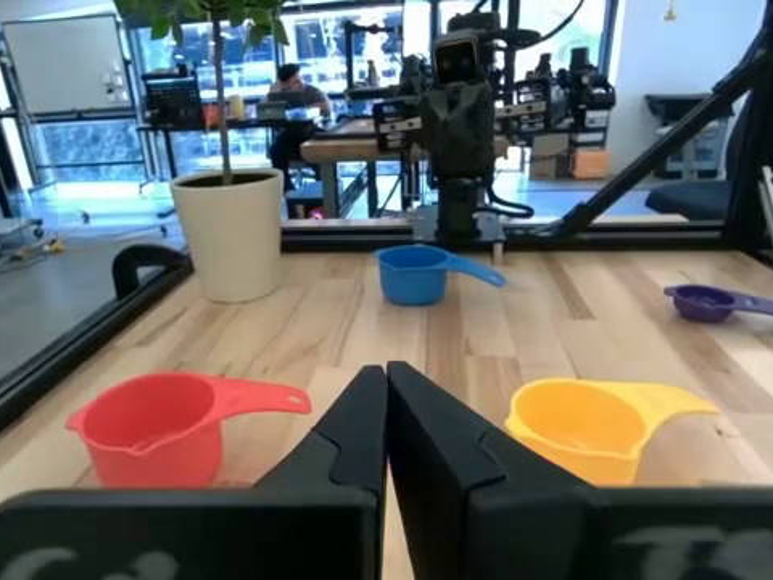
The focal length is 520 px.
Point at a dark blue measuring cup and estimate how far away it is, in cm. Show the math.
Location: (416, 266)
Opposite edges: (380, 279), (487, 267)
Apparent size = sqrt((487 - 380)^2 + (279 - 267)^2) = 108 px
Real size: about 11.8 cm
Distance from the camera = focal length * real size / apparent size = 520 * 11.8 / 108 = 56.8 cm
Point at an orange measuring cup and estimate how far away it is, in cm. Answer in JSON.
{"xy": [147, 427], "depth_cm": 37.1}
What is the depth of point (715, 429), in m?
0.37
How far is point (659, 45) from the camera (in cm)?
445.7
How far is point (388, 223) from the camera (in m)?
0.84
